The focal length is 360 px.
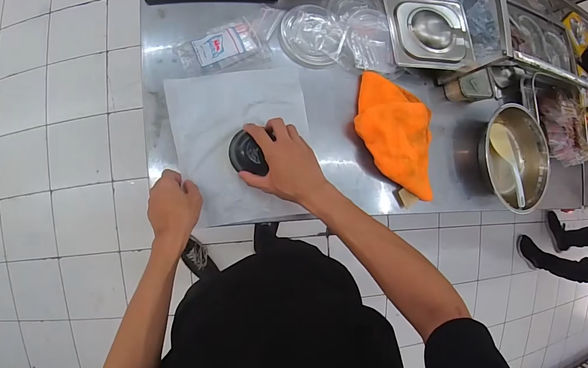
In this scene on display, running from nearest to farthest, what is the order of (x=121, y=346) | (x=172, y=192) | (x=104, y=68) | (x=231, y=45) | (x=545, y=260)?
(x=121, y=346)
(x=172, y=192)
(x=231, y=45)
(x=104, y=68)
(x=545, y=260)

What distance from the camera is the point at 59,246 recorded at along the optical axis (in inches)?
51.07

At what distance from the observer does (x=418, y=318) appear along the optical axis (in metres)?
0.42

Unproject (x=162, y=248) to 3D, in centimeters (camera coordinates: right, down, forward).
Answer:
(-18.5, 8.9, 46.9)

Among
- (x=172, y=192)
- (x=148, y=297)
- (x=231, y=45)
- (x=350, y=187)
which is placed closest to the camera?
(x=148, y=297)

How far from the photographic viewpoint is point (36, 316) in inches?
48.98

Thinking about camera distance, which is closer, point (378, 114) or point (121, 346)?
point (121, 346)

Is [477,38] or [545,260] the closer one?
[477,38]

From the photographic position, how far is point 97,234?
1347 millimetres

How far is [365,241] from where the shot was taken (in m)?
0.48

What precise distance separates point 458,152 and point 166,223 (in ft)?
2.08

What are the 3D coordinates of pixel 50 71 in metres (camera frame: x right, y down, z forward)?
(-1.072, -0.587, 1.302)

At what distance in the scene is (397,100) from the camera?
0.66 meters

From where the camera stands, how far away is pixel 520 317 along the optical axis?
183.3 cm

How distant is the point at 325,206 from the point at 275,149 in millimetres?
119

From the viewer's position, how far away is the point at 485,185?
76.9 centimetres

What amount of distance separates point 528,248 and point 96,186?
2.38m

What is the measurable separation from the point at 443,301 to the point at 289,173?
29.0cm

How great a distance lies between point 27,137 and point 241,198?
132.1 cm

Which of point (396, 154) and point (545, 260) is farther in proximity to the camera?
point (545, 260)

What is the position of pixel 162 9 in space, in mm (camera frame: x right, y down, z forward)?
(-233, -355, 602)

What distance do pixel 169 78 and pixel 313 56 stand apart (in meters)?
0.26

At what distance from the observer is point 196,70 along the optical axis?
1.937ft
